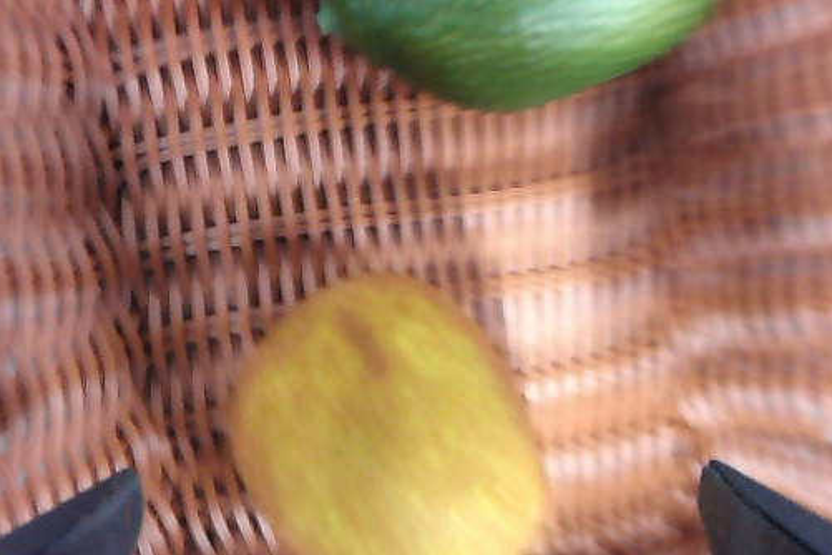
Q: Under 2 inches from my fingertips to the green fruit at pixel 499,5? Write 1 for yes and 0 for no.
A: 0
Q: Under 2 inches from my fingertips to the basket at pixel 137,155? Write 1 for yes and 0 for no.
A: 0
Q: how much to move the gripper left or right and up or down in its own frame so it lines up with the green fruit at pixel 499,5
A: right by 0.5 inches, up by 2.9 inches
